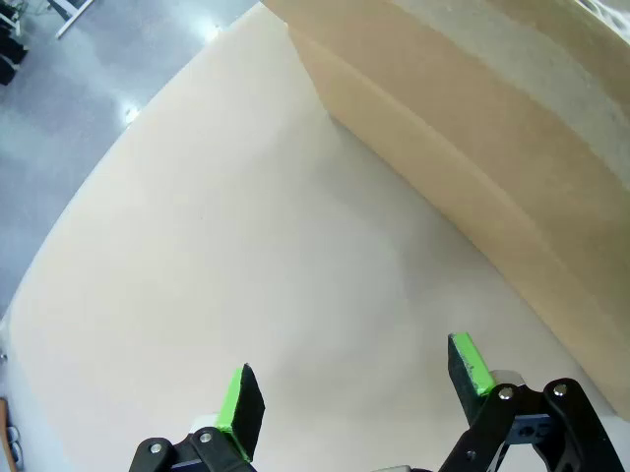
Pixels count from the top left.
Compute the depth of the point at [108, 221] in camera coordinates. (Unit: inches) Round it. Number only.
12
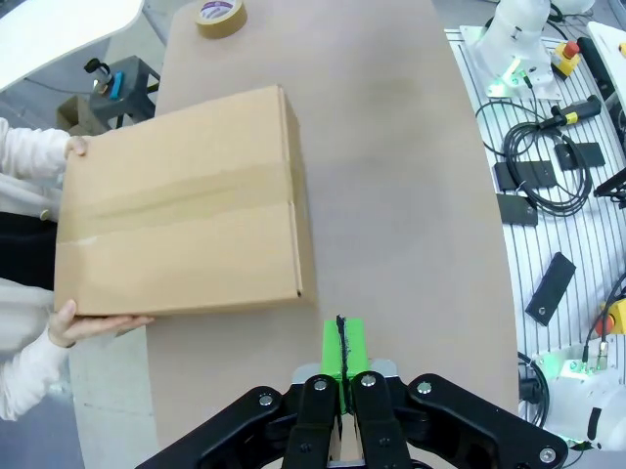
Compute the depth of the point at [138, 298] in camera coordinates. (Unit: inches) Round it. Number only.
14
